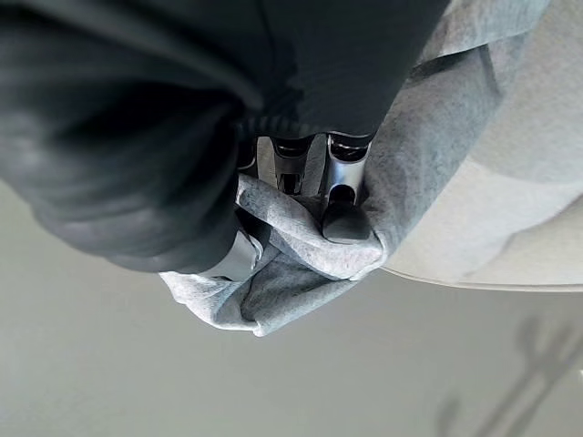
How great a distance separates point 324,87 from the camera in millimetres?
74

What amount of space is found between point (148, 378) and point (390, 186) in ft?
1.776

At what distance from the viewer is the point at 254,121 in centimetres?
8.1

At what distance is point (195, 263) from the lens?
0.085m

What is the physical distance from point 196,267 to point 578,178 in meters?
0.308

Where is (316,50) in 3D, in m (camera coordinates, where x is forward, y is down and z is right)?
(0.062, -0.039, 0.008)

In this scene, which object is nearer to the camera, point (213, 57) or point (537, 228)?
point (213, 57)

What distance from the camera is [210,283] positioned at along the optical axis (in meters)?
0.115

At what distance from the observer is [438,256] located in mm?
337

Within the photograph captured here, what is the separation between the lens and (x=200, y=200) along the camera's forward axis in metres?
0.068

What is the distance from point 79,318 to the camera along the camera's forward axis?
0.488 m

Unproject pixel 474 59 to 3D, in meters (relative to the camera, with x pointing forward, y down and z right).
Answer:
(0.165, -0.100, 0.113)

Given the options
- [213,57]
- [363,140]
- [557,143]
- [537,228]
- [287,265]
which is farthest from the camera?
[537,228]

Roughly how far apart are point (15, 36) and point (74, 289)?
1.834 ft

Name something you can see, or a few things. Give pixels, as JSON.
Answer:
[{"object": "grey garment", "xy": [301, 263]}]

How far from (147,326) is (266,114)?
0.511 m

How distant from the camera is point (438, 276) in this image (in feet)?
1.173

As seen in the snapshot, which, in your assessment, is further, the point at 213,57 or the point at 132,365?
the point at 132,365
